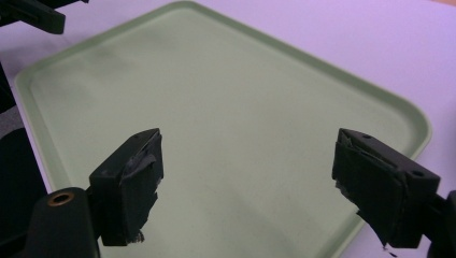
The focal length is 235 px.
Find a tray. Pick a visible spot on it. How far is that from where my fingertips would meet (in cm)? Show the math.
Where the fingertips would meet: at (245, 142), depth ≈ 11.2 cm
Tray: at (215, 97), depth ≈ 24.9 cm
Forward = object depth − fingertip depth = 24.9 − 11.2 = 13.7 cm
Right of the fingertips ≈ -2.2 cm
Down from the fingertips ≈ -4.0 cm
Total distance = √(forward² + right² + down²) = √(13.7² + (-2.2)² + (-4.0)²) = 14.4 cm
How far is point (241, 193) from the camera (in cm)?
18.2
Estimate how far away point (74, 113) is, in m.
0.256
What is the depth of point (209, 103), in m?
0.245
